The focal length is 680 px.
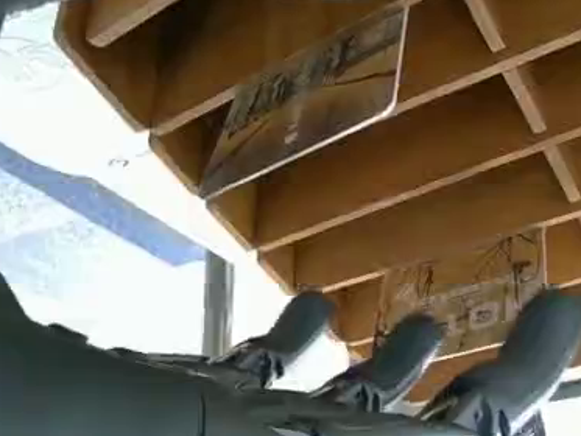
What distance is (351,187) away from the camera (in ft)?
0.70

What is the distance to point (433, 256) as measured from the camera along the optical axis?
0.21 metres

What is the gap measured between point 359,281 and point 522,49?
9.7 cm

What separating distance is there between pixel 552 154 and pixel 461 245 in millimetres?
41

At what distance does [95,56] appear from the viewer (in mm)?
197

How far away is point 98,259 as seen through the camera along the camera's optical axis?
2.17 meters

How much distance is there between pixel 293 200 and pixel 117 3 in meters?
0.08

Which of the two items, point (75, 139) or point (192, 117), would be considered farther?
point (75, 139)

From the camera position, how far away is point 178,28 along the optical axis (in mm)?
221

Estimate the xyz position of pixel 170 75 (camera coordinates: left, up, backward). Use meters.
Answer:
(0.034, 0.042, -0.212)

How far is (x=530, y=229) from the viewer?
193 mm

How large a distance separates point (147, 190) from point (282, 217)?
0.17 metres

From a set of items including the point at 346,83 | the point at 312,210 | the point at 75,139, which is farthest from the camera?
the point at 75,139

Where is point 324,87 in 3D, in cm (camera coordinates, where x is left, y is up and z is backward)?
(-0.9, 3.1, -16.2)

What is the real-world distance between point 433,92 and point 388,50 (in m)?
0.03

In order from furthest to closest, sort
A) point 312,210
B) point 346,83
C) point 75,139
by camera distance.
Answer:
1. point 75,139
2. point 312,210
3. point 346,83

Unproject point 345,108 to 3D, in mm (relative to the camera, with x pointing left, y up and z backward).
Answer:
(-13, 25, -152)

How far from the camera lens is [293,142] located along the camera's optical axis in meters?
0.16

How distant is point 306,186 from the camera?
22.5 centimetres

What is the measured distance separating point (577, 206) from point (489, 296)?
37mm

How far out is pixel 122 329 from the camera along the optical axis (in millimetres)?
2709

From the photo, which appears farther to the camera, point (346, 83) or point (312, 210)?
point (312, 210)
